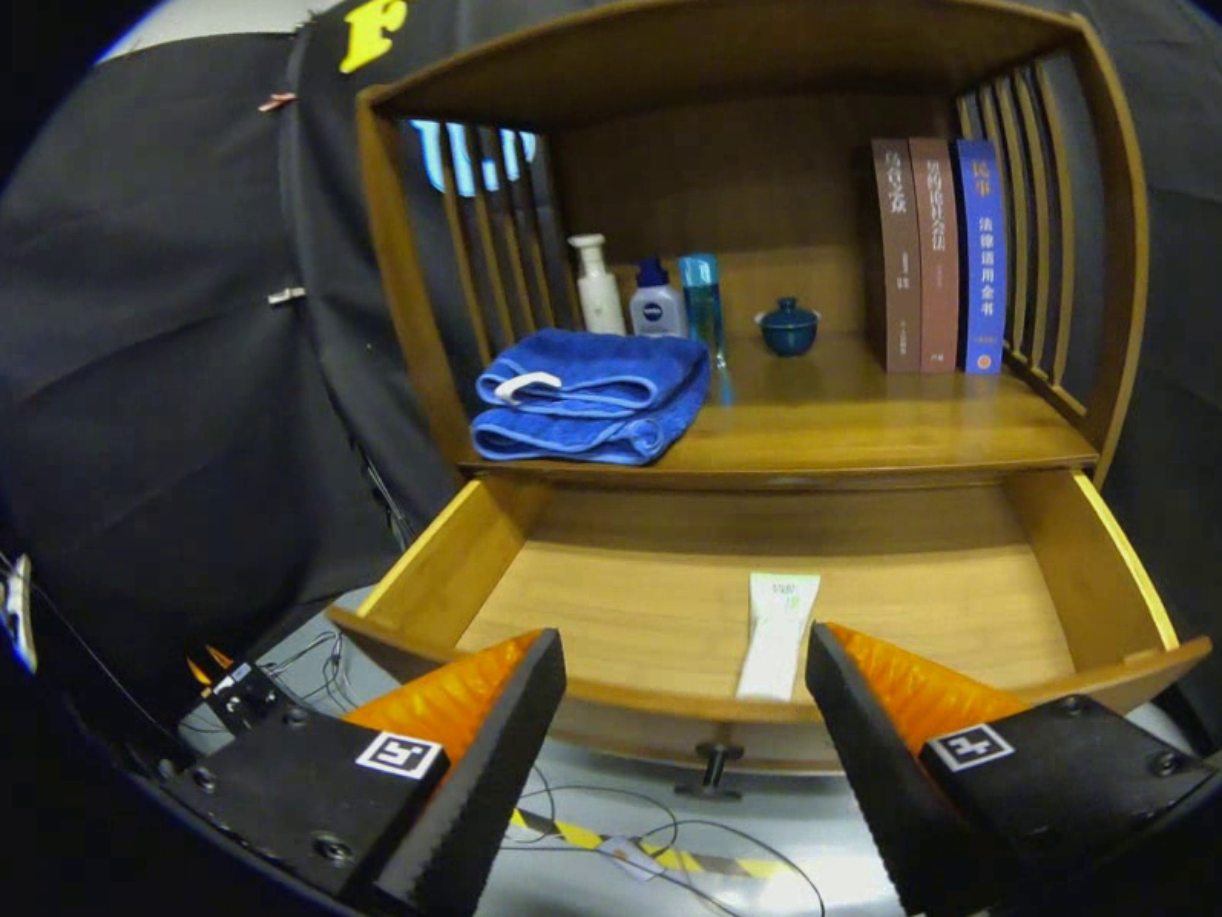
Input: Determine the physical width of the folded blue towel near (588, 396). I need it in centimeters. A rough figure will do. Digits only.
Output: 20
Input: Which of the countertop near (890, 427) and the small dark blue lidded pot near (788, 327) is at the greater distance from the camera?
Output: small dark blue lidded pot
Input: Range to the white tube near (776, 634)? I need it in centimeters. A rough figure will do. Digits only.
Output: 33
